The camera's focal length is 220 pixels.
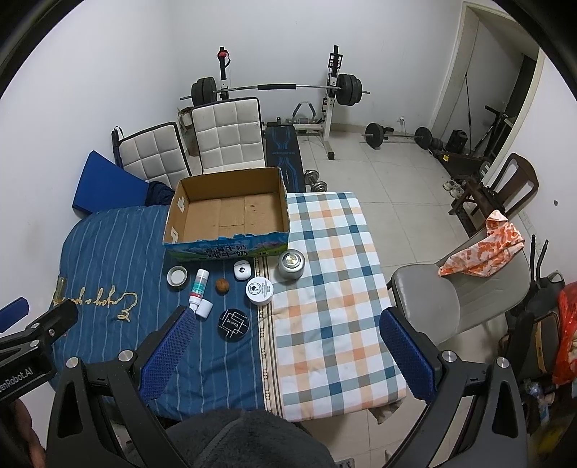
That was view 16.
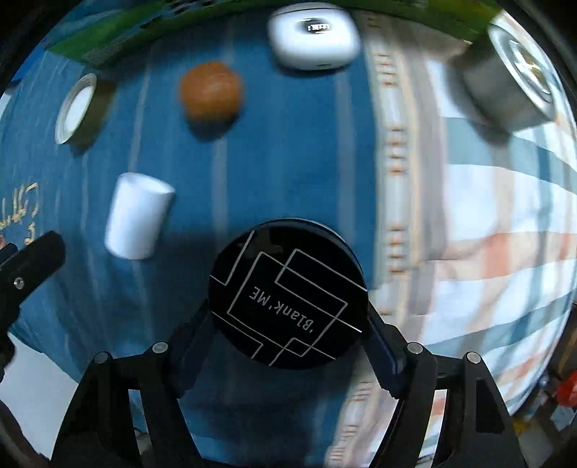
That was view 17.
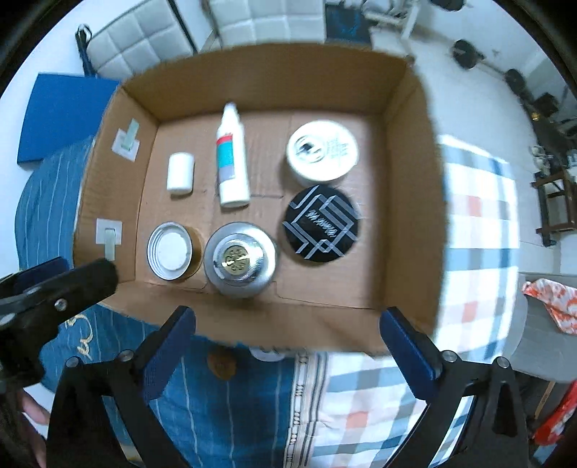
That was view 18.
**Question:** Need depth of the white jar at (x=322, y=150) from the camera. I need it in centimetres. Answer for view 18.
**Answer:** 18.4 cm

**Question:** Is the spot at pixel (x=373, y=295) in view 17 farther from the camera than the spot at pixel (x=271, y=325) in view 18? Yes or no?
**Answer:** no

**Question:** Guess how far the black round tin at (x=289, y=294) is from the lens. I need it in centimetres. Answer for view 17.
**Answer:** 8.0 cm

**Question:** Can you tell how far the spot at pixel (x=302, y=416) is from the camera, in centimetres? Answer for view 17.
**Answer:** 12.0 cm

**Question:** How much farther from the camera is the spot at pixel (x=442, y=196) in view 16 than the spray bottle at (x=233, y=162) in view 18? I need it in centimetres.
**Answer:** 155.6 cm

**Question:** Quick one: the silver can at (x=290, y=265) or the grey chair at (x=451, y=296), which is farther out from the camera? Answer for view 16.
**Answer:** the grey chair

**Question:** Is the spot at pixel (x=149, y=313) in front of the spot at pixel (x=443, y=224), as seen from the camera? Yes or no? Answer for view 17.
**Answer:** no

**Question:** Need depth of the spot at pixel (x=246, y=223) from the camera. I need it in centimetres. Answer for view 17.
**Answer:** 10.2 cm

